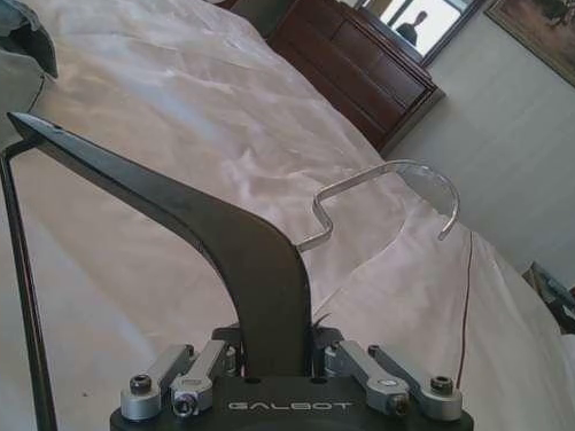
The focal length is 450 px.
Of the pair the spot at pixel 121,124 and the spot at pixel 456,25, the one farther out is the spot at pixel 456,25.
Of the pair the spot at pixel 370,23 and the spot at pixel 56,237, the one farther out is the spot at pixel 370,23.
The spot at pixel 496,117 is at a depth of 322 centimetres.
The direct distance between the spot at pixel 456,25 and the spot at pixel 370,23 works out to 58 centimetres.
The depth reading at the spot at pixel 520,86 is 314 centimetres.
